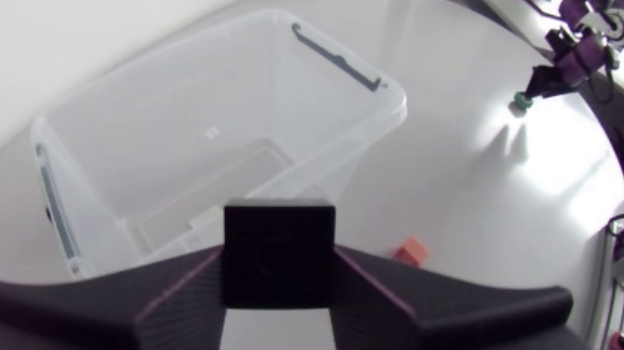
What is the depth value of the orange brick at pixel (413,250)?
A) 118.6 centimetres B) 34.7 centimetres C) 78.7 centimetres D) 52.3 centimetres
B
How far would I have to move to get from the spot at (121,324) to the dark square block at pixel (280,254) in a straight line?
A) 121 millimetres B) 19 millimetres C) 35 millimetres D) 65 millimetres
D
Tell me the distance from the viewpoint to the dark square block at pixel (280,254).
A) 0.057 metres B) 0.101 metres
B
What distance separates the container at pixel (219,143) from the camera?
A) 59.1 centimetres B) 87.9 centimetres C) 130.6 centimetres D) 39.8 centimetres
D
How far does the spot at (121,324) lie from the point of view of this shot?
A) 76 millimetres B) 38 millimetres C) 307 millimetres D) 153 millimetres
B
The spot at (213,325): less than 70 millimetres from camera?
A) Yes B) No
B
